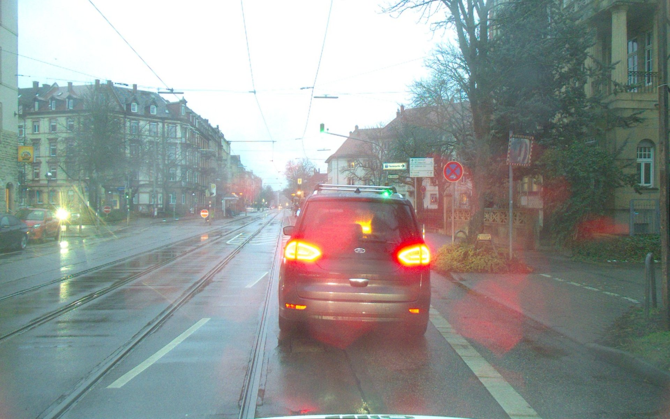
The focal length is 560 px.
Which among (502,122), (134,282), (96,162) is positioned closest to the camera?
(134,282)

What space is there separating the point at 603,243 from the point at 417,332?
12.5 m

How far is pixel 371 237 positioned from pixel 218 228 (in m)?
41.8

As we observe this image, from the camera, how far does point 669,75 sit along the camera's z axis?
21.4 ft

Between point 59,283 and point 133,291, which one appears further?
point 59,283

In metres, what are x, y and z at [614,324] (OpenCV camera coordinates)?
(3.72, 1.54, 7.65)

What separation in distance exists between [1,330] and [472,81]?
11.5 m

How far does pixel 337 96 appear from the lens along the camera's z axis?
38.6 meters

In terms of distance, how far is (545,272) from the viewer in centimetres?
1331

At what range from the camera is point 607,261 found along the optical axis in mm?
15223

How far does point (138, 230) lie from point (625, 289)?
155ft

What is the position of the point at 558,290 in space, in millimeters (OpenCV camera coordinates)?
(4256, 1567, 10999)

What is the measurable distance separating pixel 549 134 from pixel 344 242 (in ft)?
52.0

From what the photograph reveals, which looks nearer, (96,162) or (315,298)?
(315,298)

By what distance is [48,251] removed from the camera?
21479 millimetres

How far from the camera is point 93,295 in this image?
9860mm

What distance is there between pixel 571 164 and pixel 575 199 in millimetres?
962

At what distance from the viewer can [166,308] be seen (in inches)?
335

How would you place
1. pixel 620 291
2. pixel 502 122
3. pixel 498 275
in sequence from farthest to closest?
pixel 502 122
pixel 498 275
pixel 620 291

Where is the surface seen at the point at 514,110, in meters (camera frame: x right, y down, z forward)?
(5.93, -3.12, 19.25)

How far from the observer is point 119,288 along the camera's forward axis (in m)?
10.8

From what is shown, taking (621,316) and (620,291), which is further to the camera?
(620,291)

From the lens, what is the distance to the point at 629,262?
1515 centimetres
